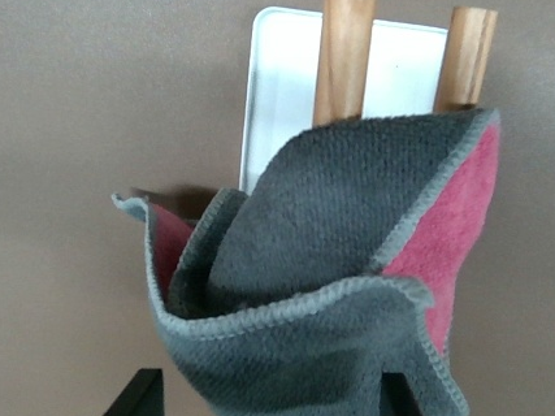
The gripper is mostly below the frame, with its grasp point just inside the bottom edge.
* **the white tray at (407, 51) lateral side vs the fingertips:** right
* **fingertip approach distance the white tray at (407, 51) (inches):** 4.3
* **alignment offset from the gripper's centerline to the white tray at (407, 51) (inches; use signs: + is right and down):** 2.5, -5.5
